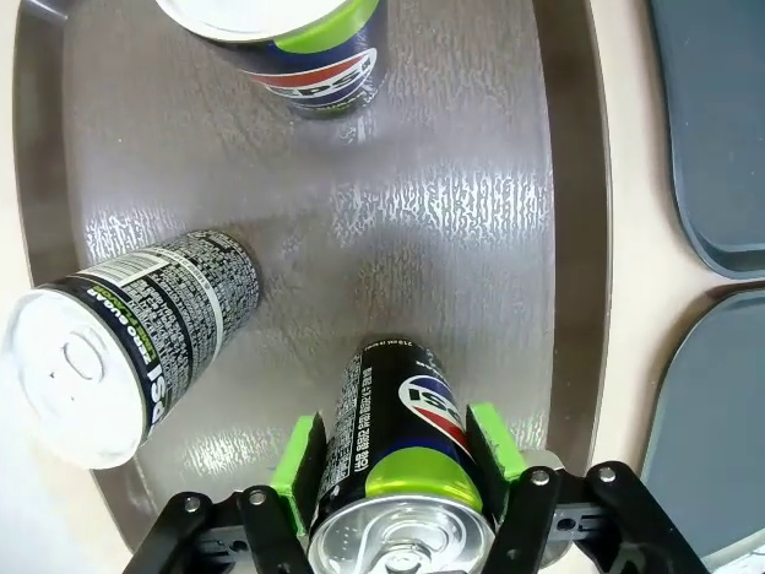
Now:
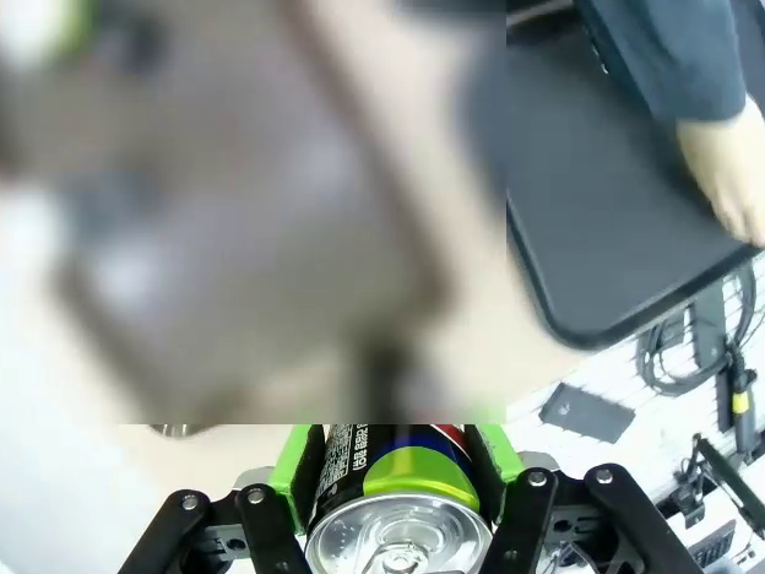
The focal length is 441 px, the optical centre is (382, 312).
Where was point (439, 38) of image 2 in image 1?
[684, 280]
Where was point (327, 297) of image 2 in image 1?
hidden
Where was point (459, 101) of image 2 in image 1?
[666, 358]
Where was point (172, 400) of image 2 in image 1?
hidden
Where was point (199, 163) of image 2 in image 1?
[342, 299]
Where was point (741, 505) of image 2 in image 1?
out of view
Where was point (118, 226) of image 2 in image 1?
hidden
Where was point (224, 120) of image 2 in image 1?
[408, 261]
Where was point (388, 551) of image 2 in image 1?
moved
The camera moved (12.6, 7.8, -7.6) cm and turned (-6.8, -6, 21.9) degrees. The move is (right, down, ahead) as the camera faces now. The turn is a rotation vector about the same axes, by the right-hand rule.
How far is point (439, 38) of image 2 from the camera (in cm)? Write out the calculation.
Match in image 1: (684, 280)
Lens distortion: too large to triangulate
Depth by eye: about 25.7 cm
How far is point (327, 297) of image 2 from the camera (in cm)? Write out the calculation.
Match in image 1: hidden, so can't triangulate
Depth by eye: about 32.8 cm
